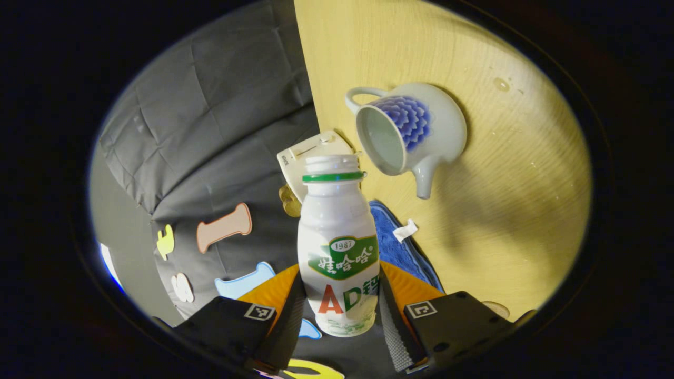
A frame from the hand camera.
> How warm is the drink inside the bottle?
The photo can't show the temperature of anything inside the bottle, so I can't tell.
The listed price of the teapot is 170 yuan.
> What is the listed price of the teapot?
The teapot is listed at 170 yuan.
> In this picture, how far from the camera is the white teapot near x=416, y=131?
8.1 cm
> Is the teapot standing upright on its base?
No, it appears tipped over, with its opening facing sideways.
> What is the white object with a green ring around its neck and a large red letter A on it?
It is a small plastic drink bottle.
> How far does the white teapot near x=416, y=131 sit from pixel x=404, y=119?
1.0 cm
